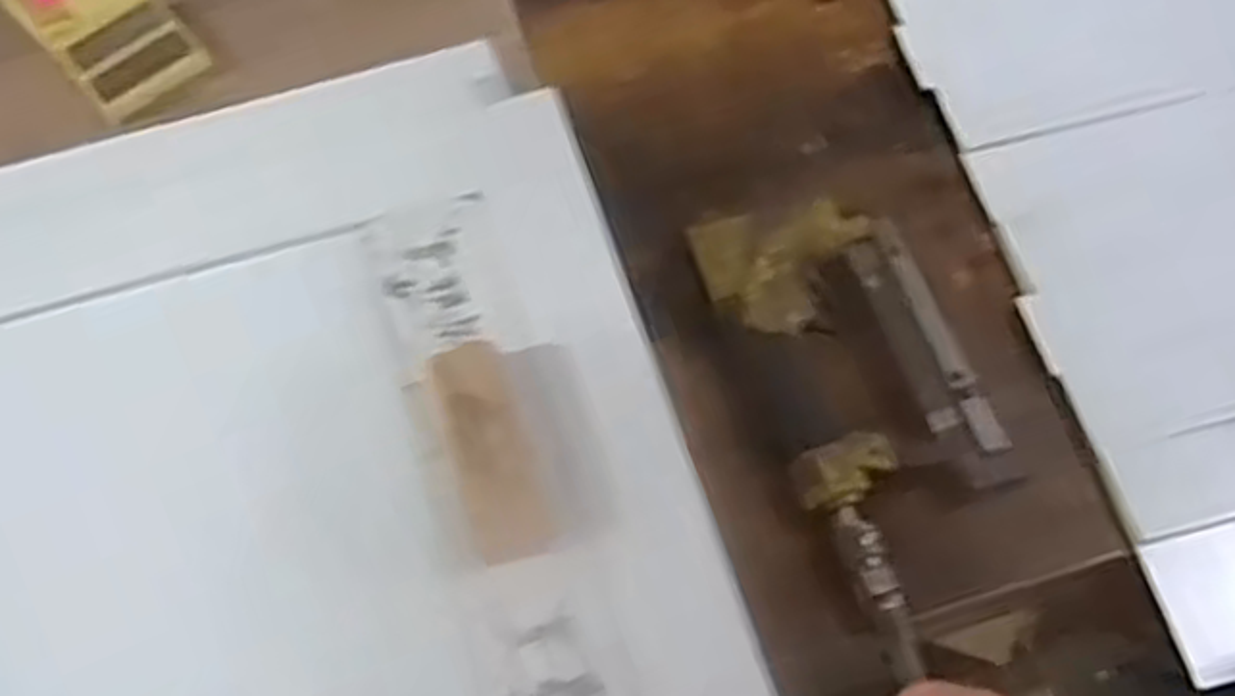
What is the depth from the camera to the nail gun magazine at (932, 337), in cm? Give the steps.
Edges: (873, 218), (1010, 482)
True size across the line of sight ~ 16.3 cm
Size in the image = sqrt((1010 - 873)**2 + (482 - 218)**2) = 297 px
Focal length ~ 1250 px
Depth = focal length * true size / size in the image = 1250 * 16.3 / 297 = 68.6 cm
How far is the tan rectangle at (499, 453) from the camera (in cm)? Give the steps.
Edges: (460, 345), (520, 558)
True size across the line of sight ~ 9.6 cm
Size in the image = sqrt((520 - 460)**2 + (558 - 345)**2) = 221 px
Depth = focal length * true size / size in the image = 1250 * 9.6 / 221 = 54.3 cm
